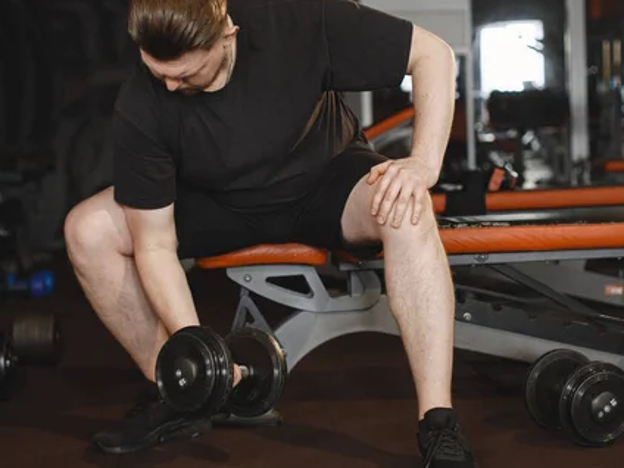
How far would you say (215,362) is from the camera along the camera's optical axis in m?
1.53

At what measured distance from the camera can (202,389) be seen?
1.54 metres

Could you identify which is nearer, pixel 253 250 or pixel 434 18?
pixel 253 250

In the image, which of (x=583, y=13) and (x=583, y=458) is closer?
(x=583, y=458)

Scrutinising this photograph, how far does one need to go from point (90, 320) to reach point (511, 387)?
5.93 ft

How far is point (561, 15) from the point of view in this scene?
641cm

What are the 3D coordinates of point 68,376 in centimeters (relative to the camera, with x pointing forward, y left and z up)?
(263, 64, -37)

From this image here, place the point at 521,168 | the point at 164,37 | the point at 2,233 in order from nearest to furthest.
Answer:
the point at 164,37
the point at 2,233
the point at 521,168

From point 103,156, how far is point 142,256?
13.8ft

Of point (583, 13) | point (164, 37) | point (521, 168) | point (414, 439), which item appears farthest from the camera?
point (583, 13)

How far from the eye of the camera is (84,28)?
5727 millimetres

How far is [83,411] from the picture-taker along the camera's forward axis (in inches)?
88.2

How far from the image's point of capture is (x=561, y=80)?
647cm

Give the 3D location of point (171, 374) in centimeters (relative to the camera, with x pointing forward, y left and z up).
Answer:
(158, 22, -22)

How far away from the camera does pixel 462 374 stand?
94.8 inches

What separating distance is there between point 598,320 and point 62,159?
4339mm

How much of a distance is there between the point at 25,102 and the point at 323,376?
12.6 ft

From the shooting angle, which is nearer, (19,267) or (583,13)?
(19,267)

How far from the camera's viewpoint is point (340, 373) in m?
2.51

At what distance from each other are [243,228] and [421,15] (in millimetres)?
4578

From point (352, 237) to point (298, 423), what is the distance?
0.44 meters

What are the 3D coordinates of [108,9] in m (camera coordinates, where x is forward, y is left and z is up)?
(5.74, 1.17, 1.29)

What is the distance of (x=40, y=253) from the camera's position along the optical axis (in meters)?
5.33
